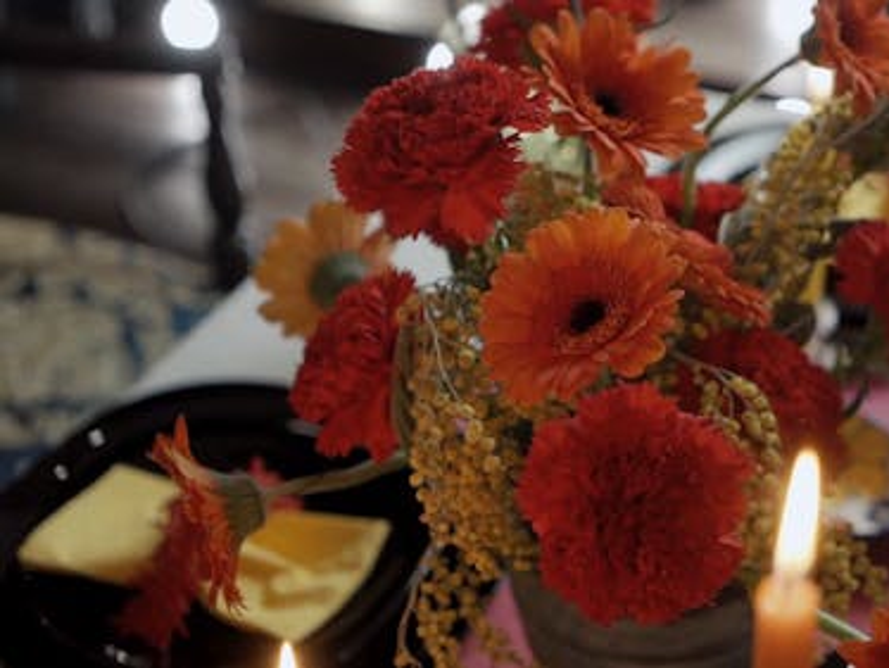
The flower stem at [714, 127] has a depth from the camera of 808 millimeters.
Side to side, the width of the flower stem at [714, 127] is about 4 millimeters.
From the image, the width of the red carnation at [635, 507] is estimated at 72 millimeters.
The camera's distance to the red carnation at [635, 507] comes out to 707 millimeters.
